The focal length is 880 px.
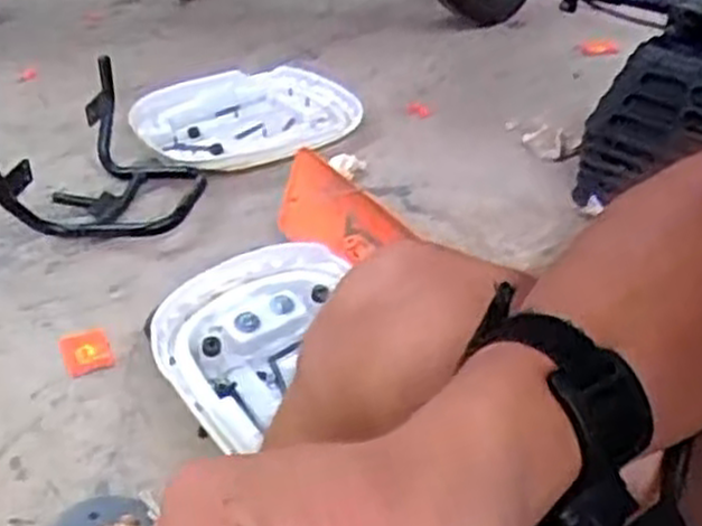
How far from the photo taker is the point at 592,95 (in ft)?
5.098

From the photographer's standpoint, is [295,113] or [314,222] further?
[295,113]

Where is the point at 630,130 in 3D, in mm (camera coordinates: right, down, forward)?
(350, -168, 1138)

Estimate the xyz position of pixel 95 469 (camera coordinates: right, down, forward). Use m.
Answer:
(-0.251, 0.203, 0.851)

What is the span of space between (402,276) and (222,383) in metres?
0.529

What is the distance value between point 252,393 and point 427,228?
0.411 m

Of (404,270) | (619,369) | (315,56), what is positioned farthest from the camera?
(315,56)

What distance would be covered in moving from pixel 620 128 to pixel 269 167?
0.485 m

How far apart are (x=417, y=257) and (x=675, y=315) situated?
12.0 centimetres

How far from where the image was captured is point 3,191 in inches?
40.12

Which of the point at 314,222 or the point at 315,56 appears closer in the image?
the point at 314,222

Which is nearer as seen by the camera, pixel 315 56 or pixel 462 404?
pixel 462 404

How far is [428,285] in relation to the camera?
37.2cm

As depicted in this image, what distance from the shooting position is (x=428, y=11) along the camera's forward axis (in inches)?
78.47

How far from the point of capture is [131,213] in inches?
46.91

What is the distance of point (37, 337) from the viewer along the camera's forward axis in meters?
0.993

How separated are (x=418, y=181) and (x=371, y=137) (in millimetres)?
158

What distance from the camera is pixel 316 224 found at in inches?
44.49

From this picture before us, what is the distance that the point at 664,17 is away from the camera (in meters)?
1.141

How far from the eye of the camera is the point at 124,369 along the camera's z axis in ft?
3.107

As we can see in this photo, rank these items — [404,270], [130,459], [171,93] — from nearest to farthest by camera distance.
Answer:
[404,270]
[130,459]
[171,93]

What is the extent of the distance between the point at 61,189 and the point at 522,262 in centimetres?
64.9

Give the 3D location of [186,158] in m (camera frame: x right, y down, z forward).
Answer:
(-0.246, -0.156, 1.290)
